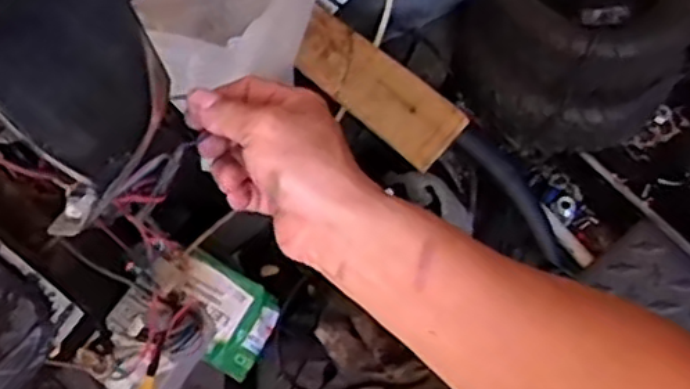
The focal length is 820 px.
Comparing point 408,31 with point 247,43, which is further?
point 408,31

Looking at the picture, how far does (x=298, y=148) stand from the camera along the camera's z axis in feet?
1.544

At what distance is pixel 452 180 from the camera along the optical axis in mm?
1027

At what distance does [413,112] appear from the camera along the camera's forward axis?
820 mm

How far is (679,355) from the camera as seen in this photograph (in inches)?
17.28

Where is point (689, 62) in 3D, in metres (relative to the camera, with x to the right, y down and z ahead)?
(0.463, -0.177, 1.106)

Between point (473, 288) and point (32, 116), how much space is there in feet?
0.847

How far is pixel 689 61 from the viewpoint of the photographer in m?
1.105

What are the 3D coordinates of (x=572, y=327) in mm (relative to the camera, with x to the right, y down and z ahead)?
(124, 72, 446)

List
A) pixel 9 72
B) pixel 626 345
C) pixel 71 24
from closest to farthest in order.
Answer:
1. pixel 9 72
2. pixel 71 24
3. pixel 626 345

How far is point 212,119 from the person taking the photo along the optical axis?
19.96 inches

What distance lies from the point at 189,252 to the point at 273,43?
0.249 metres

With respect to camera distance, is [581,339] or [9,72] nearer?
[9,72]

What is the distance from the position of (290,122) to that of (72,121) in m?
0.189

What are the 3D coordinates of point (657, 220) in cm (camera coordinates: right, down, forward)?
(36.7, 3.1, 96.3)

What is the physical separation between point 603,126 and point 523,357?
56.7 cm

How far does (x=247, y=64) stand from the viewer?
0.873m

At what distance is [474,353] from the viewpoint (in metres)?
0.460

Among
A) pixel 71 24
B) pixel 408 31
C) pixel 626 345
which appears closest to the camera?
pixel 71 24

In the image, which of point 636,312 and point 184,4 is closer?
point 636,312

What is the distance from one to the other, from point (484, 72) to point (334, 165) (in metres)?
0.541

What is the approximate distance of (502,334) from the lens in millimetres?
454

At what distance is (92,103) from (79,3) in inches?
1.69
